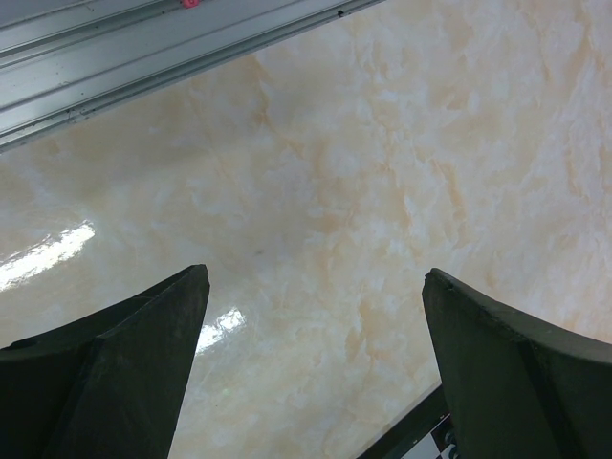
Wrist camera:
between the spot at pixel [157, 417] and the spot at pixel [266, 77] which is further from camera the spot at pixel [266, 77]
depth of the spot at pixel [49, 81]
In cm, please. 18.4cm
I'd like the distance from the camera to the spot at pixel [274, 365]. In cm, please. 25.7cm
